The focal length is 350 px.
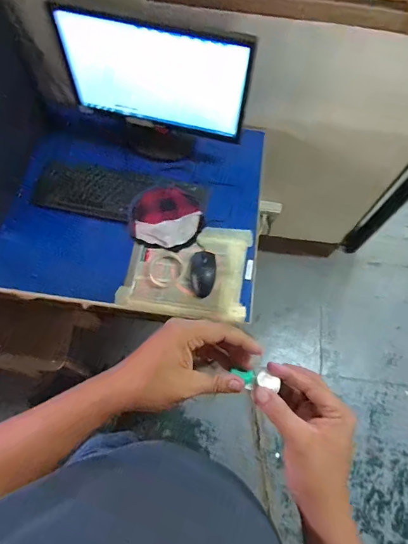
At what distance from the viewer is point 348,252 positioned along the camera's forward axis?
177.1 cm

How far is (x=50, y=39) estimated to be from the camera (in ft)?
2.951

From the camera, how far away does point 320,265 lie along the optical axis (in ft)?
5.789

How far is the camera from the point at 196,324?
375 millimetres

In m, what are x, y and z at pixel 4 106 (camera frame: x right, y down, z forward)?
(-0.498, -0.413, 0.883)

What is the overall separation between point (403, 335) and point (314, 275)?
49.0cm

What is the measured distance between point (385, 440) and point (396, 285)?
2.291 feet

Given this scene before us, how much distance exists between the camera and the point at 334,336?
5.369 feet

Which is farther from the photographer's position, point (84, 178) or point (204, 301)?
point (84, 178)

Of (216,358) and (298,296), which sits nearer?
(216,358)

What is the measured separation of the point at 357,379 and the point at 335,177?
0.875 m

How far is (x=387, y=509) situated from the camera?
1.415 meters

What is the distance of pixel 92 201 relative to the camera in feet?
3.600

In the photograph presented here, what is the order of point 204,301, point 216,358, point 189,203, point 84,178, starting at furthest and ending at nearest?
point 84,178, point 189,203, point 204,301, point 216,358

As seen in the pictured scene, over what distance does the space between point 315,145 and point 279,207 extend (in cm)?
28.7

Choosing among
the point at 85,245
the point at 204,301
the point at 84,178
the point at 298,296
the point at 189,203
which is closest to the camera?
the point at 204,301

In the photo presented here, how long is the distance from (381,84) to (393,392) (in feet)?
4.047

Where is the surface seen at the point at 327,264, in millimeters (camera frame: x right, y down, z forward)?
(616, -36, 1761)

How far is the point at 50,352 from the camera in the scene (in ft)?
3.828

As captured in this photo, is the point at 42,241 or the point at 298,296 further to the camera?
the point at 298,296

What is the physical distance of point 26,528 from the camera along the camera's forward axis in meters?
0.268

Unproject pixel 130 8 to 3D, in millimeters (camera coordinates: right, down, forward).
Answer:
(-170, -610, 822)

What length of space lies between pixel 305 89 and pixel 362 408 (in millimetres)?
1311
